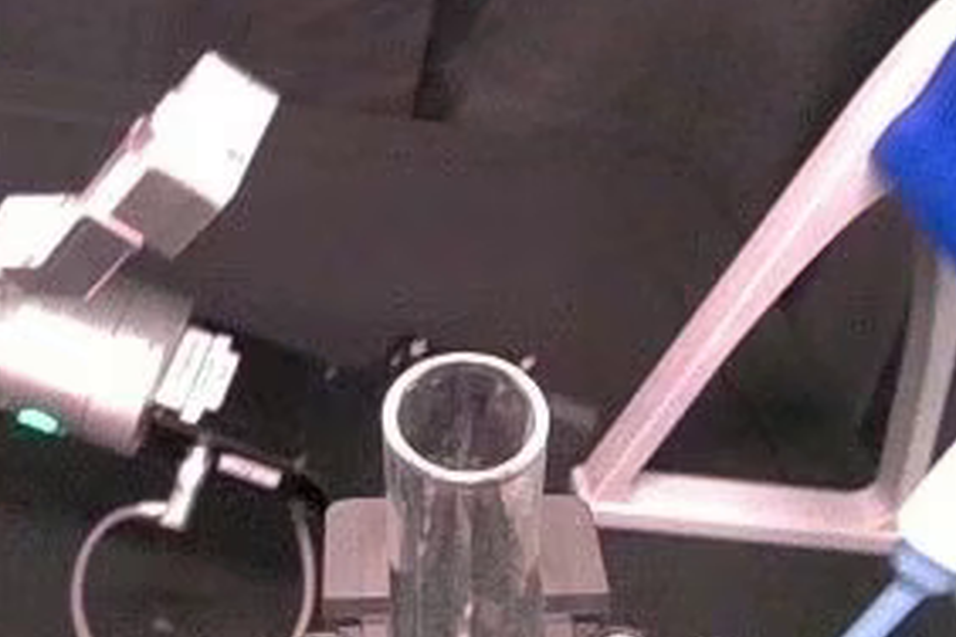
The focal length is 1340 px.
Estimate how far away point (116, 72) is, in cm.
88.0
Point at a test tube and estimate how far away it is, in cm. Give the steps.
Pixel: (462, 411)
Opposite edges: (391, 582), (537, 582)
Size in the image = 537 - 391 = 146 px
Real size ≈ 1.8 cm
Distance from the camera = focal length · real size / size in the image = 1340 · 1.8 / 146 = 16.5 cm
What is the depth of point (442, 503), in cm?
15.4
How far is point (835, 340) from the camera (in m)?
0.95
